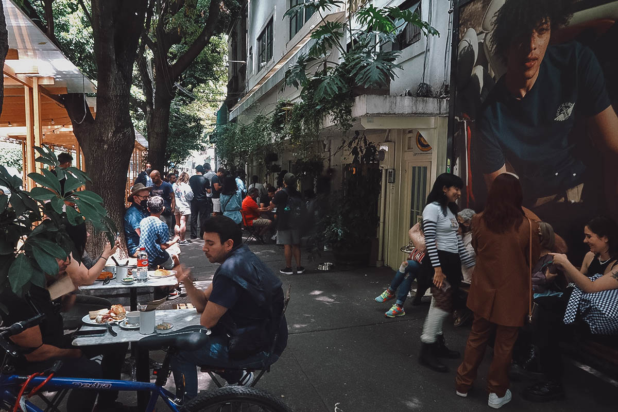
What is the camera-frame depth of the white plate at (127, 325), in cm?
312.9
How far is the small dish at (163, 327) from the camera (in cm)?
307.6
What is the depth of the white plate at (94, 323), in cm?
327.1
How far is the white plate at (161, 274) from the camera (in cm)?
477.9
